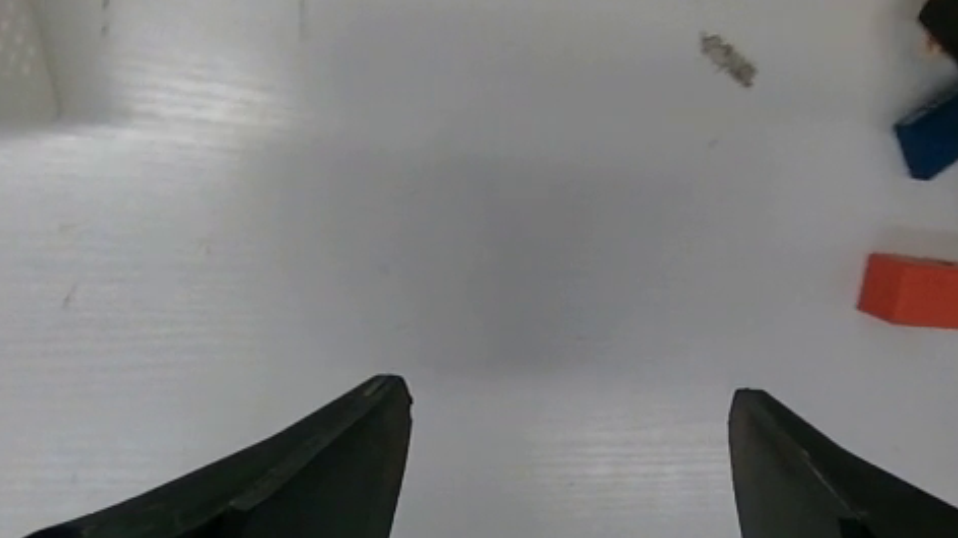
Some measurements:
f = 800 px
Prompt: To approach the small screw at x=727, y=57 from its side facing away from the gripper, should you come in from the right or left, in the camera's view?
Response: right

Prompt: Is this statement true or false: the blue block at x=946, y=130 is not to the right of the small screw at x=727, y=57?
Response: false

Prompt: In a Cartesian frame with y pointing up over the image, would subtracting the y of the orange-red block at x=928, y=289 from the y of the blue block at x=946, y=130 give a negative or positive number?
Response: positive

Prompt: In pixel coordinates where y counts downward from the top row, which of the orange-red block at x=928, y=289 or the small screw at x=727, y=57 has the larger y value?
Response: the orange-red block

